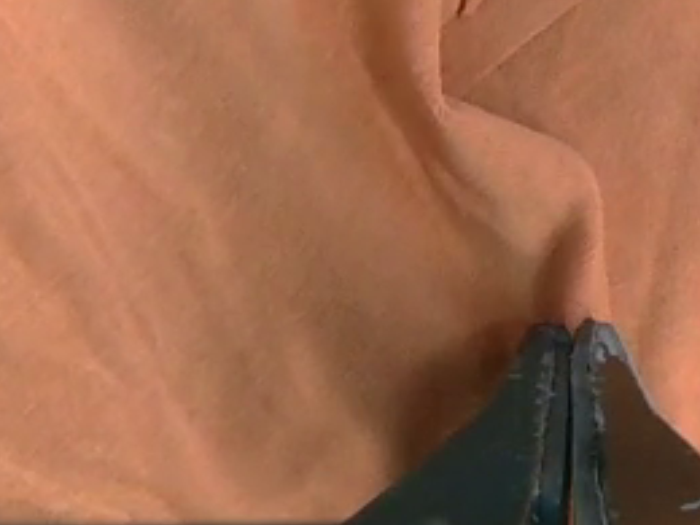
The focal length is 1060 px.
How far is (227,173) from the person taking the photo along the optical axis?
138mm

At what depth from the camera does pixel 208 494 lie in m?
0.15

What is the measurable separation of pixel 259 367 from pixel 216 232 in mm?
19

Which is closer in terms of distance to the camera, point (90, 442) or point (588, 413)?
point (588, 413)

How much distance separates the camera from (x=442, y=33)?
0.14 m

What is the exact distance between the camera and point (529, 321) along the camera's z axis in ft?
0.47

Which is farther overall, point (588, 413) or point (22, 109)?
point (22, 109)

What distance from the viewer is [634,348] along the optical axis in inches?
5.78

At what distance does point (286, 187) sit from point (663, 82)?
2.09 inches

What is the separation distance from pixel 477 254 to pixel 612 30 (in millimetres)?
36

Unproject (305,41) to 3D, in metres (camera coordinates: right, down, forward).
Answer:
(-0.005, -0.028, 0.134)

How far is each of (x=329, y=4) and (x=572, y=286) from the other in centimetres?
4.9

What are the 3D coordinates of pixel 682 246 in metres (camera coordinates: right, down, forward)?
(0.047, -0.002, 0.145)

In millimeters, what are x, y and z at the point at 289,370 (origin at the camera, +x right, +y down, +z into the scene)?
(-7, 14, 145)

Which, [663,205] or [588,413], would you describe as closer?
[588,413]

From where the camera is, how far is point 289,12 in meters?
0.13

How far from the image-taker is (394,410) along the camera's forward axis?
145 mm

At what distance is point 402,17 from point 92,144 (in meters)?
0.04

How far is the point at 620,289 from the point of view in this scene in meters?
0.14

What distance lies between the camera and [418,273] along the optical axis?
141mm

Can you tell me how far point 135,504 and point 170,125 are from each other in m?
0.05
